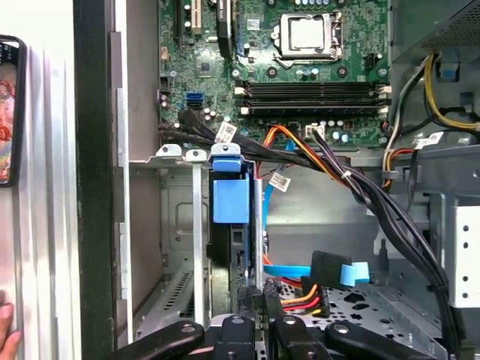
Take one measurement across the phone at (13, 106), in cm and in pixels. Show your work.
Physical size ≈ 16.3 cm
Opposite edges: (13, 37), (13, 185)
Size in pixels = 185 - 37 = 148 px
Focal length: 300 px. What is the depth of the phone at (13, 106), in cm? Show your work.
Distance from the camera = focal length · physical size / size in pixels = 300 · 16.3 / 148 = 33.0 cm
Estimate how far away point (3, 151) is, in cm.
32.5
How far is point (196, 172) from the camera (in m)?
0.181
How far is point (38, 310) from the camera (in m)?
0.344
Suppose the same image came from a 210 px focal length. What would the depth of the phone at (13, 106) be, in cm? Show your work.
Distance from the camera = focal length · physical size / size in pixels = 210 · 16.3 / 148 = 23.1 cm
